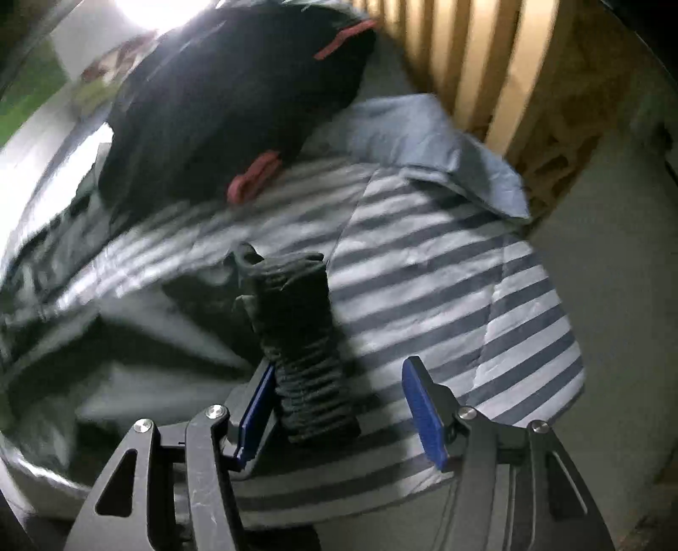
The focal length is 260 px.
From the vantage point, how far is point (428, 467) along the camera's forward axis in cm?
13.0

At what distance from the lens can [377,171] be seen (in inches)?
8.08

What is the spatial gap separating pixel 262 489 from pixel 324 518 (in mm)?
45

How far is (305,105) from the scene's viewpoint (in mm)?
216

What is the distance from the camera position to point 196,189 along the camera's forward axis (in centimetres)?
21.4

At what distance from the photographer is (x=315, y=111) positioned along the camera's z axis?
0.220 meters

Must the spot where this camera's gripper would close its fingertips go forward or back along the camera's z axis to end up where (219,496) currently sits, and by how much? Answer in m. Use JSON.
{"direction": "back", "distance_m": 0.085}

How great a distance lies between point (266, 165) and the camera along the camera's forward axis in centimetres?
20.9

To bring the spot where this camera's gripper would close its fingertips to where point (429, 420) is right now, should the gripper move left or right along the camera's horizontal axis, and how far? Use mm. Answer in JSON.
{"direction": "right", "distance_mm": 30}

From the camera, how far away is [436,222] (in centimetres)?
18.6

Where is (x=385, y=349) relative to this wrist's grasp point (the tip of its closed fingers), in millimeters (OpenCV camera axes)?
(28, -2, 32)

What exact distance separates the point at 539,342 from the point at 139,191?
41.2cm

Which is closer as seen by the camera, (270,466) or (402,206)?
(270,466)

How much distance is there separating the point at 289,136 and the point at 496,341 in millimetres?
248

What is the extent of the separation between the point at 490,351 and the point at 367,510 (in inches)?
5.24

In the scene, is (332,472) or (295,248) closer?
(332,472)

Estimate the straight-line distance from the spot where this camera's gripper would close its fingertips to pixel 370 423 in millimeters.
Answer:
49

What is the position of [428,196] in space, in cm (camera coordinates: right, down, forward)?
(7.2, -7.9, 19.4)

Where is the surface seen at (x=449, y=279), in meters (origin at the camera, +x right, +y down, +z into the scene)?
(0.076, -0.010, 0.169)

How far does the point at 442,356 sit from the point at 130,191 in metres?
0.357

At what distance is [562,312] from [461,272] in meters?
0.102

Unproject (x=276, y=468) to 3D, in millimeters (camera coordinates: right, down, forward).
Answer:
(-40, 112, 136)

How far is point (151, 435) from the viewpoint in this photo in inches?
2.39

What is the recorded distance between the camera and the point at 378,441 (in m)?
0.140

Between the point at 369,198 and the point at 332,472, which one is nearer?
the point at 332,472
